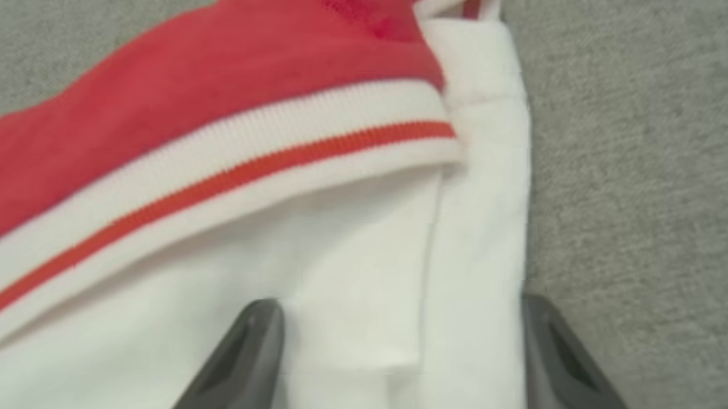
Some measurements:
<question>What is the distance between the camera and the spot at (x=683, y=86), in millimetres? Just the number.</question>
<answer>106</answer>
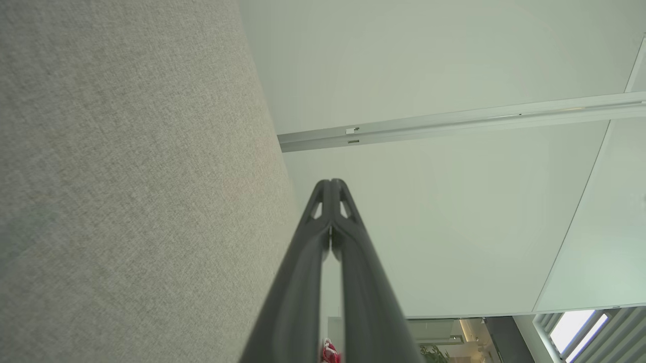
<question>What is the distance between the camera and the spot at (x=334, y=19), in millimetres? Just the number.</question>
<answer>588</answer>
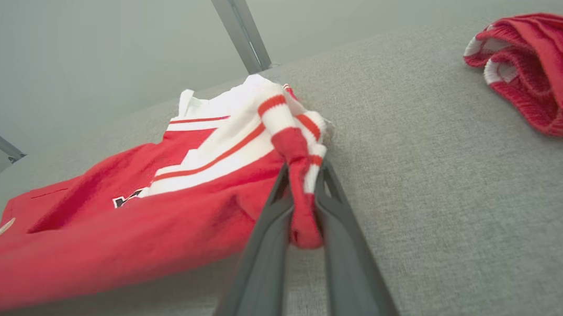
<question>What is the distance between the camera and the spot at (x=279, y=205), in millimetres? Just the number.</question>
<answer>80</answer>
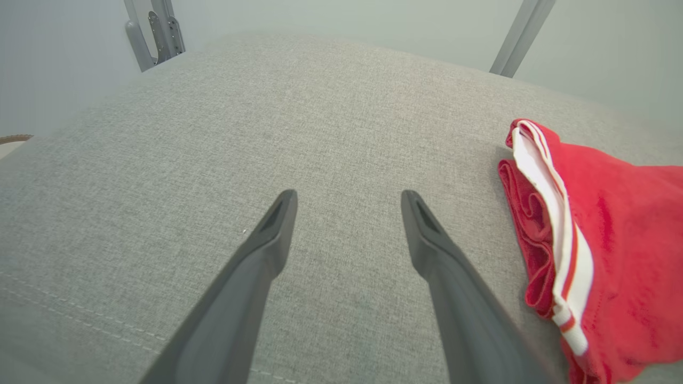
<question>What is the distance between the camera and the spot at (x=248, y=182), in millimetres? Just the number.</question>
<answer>185</answer>
